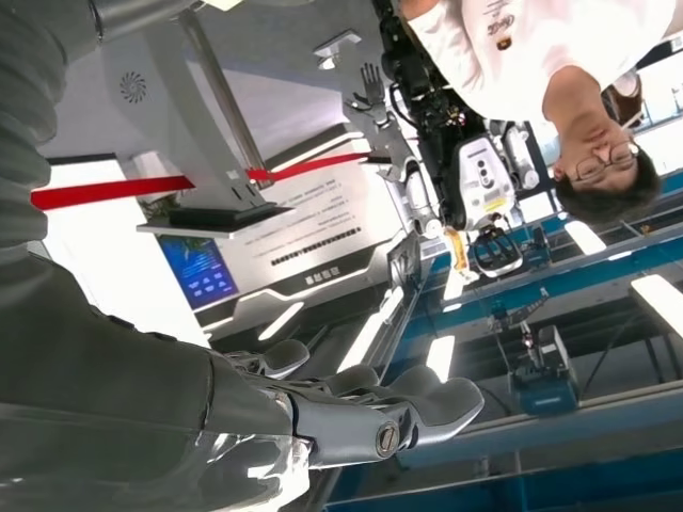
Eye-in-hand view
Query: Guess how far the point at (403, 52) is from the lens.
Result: 206.5 cm.
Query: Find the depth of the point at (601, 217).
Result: I'd say 102.2 cm.
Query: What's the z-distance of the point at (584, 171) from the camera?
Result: The point at (584, 171) sits about 99.4 cm away.
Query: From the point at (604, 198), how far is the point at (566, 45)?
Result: The distance is about 34.7 cm.
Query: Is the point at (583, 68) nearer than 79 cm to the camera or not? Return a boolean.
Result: False
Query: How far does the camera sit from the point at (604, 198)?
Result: Looks like 100.3 cm.
